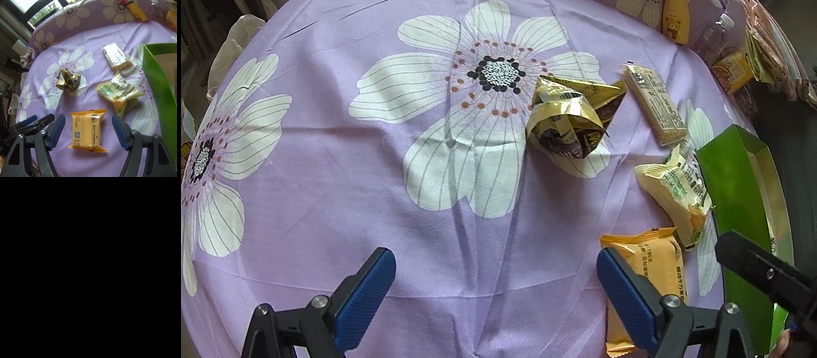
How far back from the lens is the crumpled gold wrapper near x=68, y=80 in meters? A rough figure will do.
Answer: 0.21
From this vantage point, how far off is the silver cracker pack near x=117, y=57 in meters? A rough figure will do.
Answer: 0.21
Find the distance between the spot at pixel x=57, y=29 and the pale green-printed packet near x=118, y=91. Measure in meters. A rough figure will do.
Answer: 0.55
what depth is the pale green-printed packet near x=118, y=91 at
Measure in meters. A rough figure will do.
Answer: 0.16
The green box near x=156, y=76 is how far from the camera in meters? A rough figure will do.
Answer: 0.11
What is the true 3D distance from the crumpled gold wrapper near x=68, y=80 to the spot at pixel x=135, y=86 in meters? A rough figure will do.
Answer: 0.16
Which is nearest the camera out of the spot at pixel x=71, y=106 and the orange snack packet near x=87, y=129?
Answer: orange snack packet near x=87, y=129
